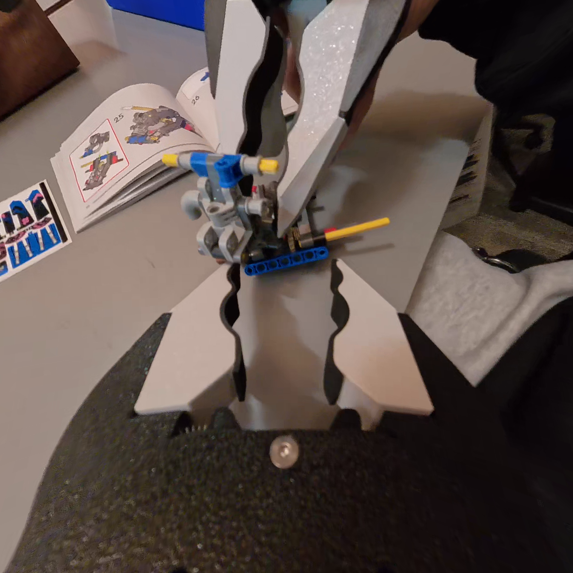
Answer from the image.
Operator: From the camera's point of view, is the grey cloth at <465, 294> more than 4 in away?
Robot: Yes.
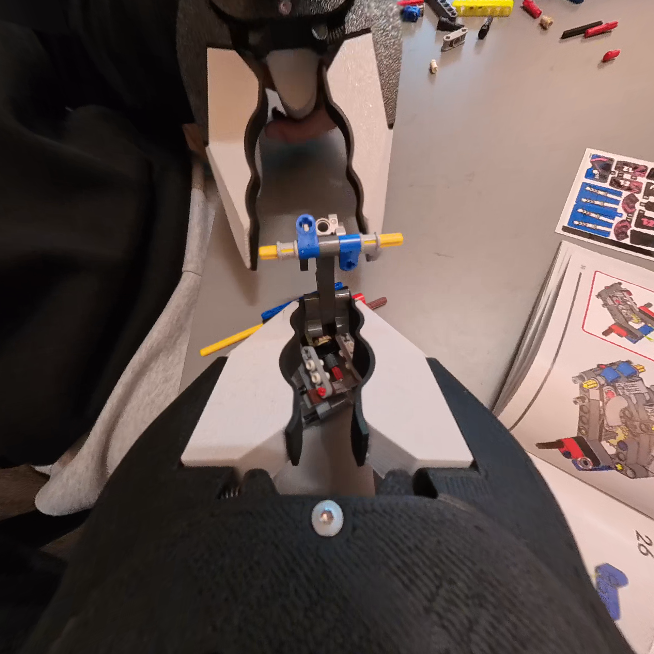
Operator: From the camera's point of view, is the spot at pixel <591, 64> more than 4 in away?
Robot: Yes.
